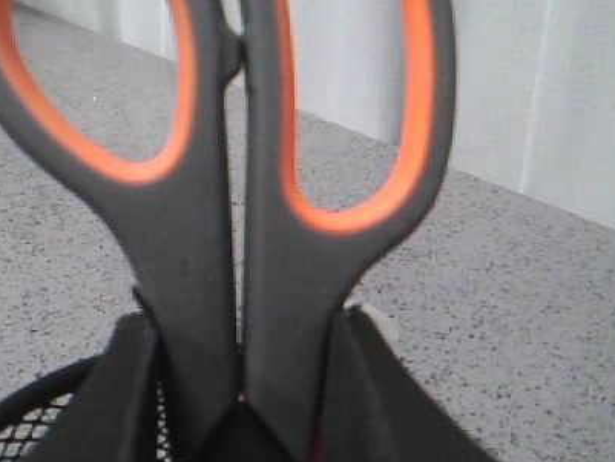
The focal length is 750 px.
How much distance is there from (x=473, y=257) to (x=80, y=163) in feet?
0.973

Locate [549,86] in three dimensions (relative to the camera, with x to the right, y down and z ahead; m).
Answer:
(0.127, -0.076, 0.403)

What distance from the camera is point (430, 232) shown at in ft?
1.304

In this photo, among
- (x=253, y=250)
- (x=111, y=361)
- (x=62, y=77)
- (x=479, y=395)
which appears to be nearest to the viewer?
(x=111, y=361)

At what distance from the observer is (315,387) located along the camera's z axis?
11.3 centimetres

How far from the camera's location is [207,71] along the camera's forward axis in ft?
0.366

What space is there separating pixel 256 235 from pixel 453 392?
0.637 ft

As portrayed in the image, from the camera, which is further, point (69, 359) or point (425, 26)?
point (69, 359)

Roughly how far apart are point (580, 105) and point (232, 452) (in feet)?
1.108

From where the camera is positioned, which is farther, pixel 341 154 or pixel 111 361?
pixel 341 154

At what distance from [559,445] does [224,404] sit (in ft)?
0.642

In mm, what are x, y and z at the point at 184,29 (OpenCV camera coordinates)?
(-19, -30, 111)

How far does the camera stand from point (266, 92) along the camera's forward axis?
0.377 feet

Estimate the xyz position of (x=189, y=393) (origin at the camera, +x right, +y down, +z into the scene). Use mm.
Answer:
(-17, 23, 109)

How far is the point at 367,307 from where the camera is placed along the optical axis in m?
0.335

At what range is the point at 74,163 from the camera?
10.5cm

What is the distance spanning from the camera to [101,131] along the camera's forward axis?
49.7cm

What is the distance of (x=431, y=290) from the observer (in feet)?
1.153

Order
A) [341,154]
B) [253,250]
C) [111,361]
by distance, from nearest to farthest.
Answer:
[111,361]
[253,250]
[341,154]

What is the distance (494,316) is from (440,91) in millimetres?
225

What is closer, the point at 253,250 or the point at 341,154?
the point at 253,250

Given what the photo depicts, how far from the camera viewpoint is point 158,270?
0.112 metres

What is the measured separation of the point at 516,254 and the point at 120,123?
277mm
